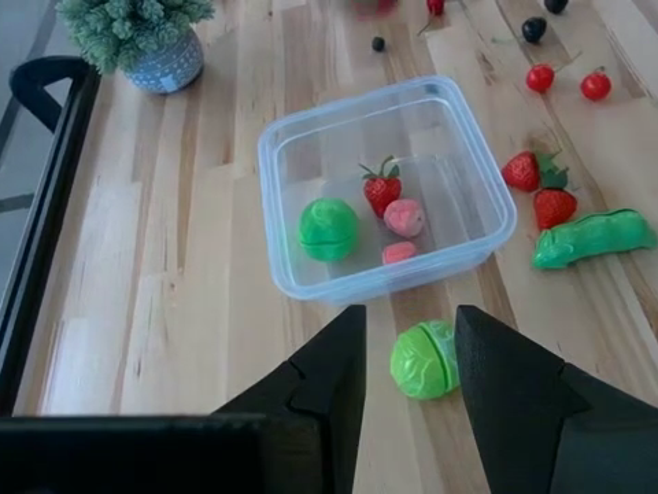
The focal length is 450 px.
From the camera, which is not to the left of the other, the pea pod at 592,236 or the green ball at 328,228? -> the pea pod
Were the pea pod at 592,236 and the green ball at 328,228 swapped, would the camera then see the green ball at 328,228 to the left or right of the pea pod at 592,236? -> right
